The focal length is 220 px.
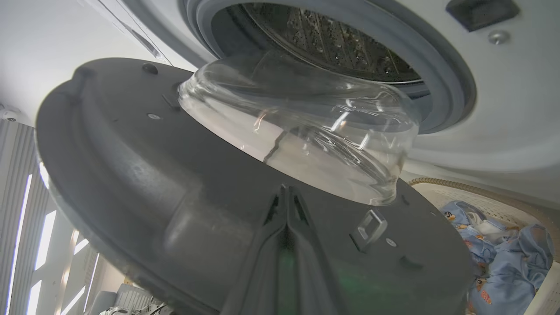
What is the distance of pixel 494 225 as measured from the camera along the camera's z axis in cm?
36.5

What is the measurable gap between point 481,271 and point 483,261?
17 mm

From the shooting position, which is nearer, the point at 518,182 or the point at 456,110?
the point at 456,110

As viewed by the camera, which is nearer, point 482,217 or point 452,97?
point 452,97

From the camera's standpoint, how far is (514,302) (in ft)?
0.963

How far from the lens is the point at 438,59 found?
0.432 feet

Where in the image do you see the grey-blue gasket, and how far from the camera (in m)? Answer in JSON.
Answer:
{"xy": [451, 74], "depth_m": 0.140}

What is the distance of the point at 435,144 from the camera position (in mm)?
315

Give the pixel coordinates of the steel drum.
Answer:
[328,39]

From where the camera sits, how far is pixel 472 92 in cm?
14.9

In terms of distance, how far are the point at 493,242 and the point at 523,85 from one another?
15.24 inches

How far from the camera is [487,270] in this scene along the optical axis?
0.367m

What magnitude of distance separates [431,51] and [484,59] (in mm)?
27

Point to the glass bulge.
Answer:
(298, 131)

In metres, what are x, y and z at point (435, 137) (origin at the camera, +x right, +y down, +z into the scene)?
(0.213, -0.026, 0.294)

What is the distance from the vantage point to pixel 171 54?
395 mm

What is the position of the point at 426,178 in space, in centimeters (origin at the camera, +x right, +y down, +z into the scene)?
(30.6, 4.6, 44.8)

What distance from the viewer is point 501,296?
30.7 cm

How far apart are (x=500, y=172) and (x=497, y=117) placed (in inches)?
5.71
